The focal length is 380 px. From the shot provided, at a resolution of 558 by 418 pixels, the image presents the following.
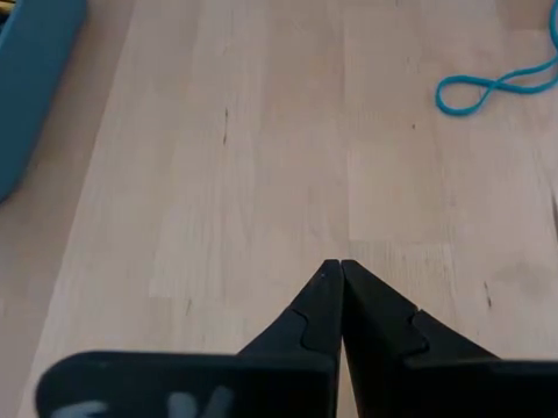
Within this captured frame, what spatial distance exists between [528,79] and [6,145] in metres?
0.277

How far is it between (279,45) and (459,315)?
0.181 m

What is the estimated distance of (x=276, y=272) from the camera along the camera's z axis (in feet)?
0.567

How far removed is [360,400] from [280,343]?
35 mm

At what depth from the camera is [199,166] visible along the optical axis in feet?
0.659

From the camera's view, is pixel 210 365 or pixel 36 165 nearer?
pixel 210 365

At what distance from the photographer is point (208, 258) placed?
0.588ft

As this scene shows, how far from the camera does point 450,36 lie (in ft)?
0.728

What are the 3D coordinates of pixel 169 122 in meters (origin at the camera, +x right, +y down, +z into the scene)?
(-0.062, -0.049, 0.215)

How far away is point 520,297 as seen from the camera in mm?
157

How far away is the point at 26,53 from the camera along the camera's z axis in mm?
197

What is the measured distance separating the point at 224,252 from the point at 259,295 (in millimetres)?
27

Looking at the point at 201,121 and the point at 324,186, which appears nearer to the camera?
the point at 324,186

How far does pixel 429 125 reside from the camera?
0.647 feet

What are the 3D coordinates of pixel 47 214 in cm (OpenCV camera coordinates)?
(-12.0, 0.3, 19.9)

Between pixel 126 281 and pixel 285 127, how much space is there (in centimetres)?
11.2

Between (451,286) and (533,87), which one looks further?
(533,87)

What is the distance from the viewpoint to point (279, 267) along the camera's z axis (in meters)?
0.174

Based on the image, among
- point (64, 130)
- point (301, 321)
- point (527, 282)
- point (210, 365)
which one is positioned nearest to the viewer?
point (210, 365)

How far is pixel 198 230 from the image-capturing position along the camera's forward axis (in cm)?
18.6

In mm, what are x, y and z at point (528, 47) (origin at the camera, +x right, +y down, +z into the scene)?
(146, -95, 213)

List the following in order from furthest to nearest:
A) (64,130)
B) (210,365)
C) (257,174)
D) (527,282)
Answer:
(64,130) > (257,174) > (527,282) > (210,365)

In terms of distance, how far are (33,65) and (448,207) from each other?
22.5cm
